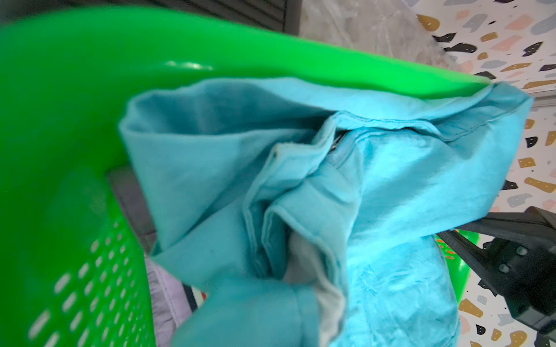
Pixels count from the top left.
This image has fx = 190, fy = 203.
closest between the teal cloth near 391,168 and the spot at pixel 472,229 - the teal cloth near 391,168
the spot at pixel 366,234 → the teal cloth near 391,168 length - 4.4cm
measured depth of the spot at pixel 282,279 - 7.7cm
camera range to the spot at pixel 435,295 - 17.8cm
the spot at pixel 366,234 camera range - 12.8cm
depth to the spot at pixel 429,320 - 17.4cm
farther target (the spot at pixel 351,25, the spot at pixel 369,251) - the spot at pixel 351,25
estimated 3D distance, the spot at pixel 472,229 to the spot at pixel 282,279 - 21.0cm
